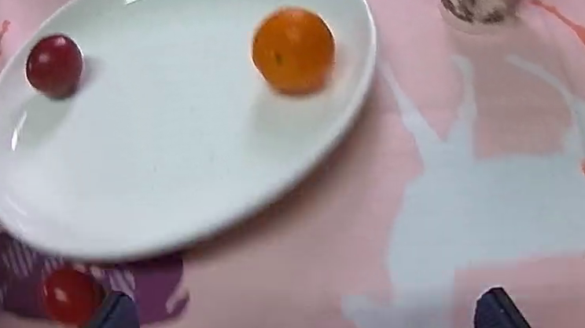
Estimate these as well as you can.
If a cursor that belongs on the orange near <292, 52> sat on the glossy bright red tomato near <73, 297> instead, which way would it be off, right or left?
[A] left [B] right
A
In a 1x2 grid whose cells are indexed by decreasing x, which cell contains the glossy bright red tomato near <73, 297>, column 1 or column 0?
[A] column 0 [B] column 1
B
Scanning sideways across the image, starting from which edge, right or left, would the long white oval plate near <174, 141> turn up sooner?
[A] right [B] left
B
